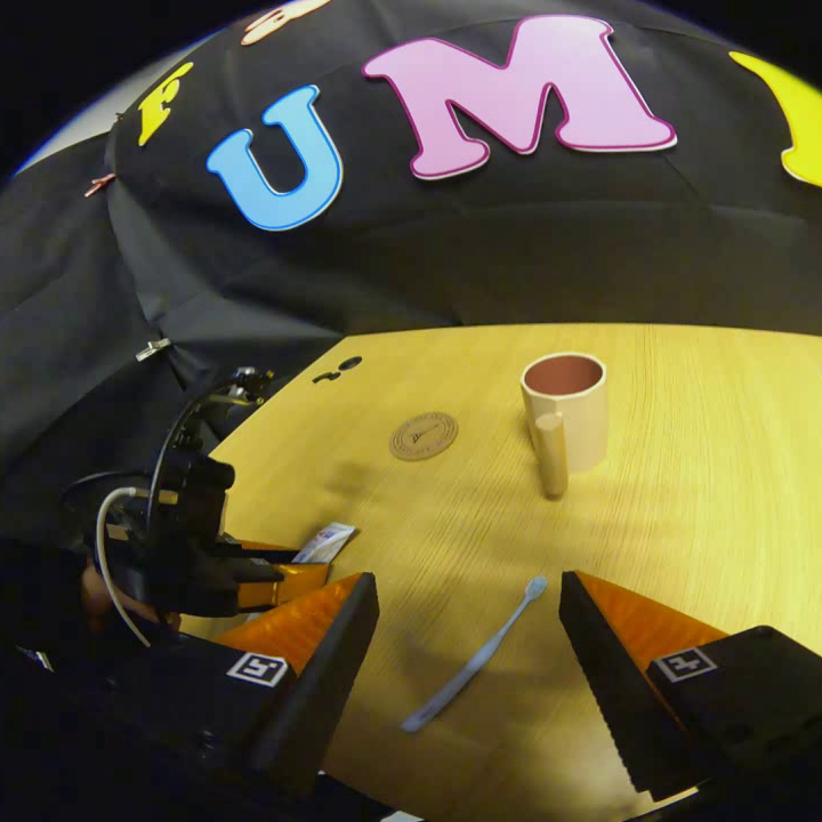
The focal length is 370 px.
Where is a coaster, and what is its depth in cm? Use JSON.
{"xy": [422, 435], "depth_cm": 45.3}
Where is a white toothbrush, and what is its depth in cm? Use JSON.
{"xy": [453, 686], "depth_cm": 19.2}
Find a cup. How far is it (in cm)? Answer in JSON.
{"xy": [565, 378], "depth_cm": 34.7}
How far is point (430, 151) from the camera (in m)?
0.368
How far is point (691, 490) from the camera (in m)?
0.270
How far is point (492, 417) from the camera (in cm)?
44.5
